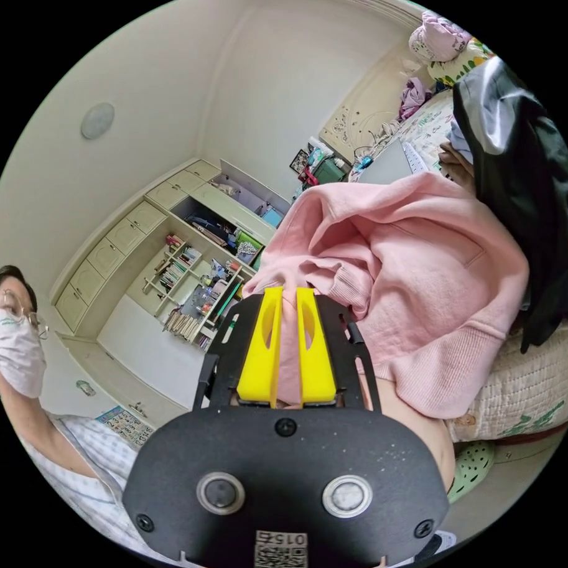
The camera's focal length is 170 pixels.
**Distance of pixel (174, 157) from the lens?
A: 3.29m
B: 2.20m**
A: 3.29m

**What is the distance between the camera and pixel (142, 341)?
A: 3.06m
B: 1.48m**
A: 3.06m

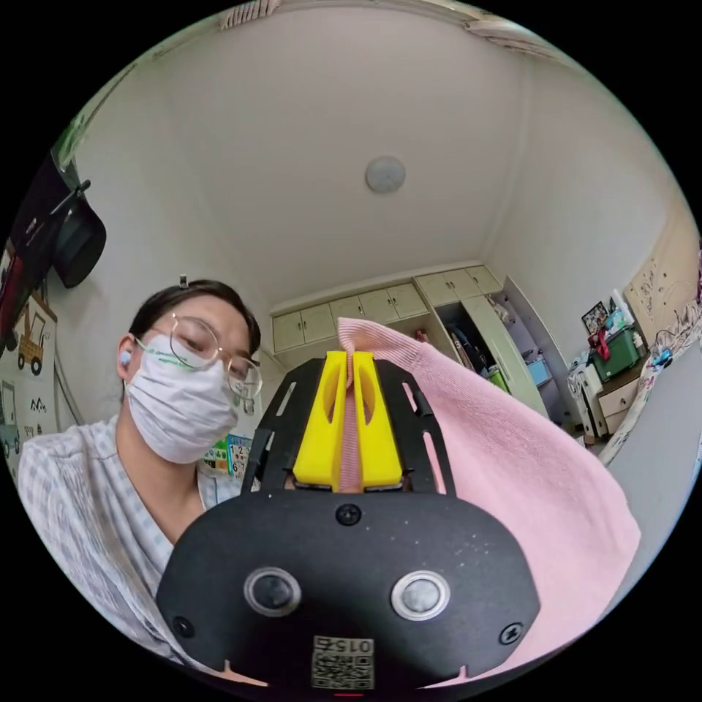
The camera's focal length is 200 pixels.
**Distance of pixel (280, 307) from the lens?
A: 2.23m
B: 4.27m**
B: 4.27m

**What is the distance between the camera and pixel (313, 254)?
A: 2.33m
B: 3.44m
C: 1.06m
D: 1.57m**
B: 3.44m

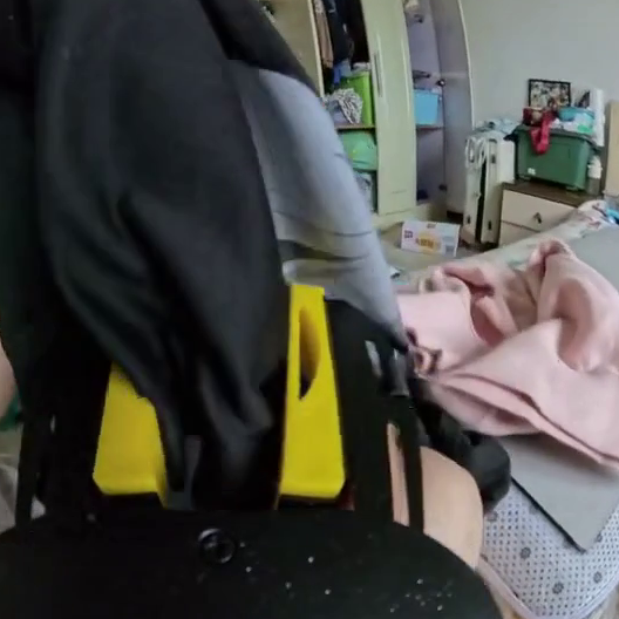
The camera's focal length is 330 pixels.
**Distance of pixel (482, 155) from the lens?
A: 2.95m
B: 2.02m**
A: 2.95m

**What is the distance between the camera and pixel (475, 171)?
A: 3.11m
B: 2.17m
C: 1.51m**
A: 3.11m

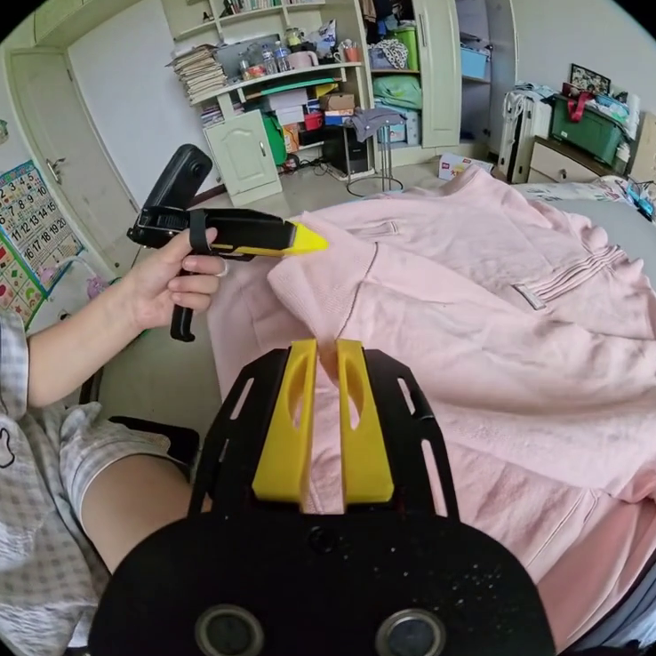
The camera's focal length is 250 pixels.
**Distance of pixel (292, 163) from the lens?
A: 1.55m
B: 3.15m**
B: 3.15m

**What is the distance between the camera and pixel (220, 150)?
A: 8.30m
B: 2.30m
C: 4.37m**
B: 2.30m

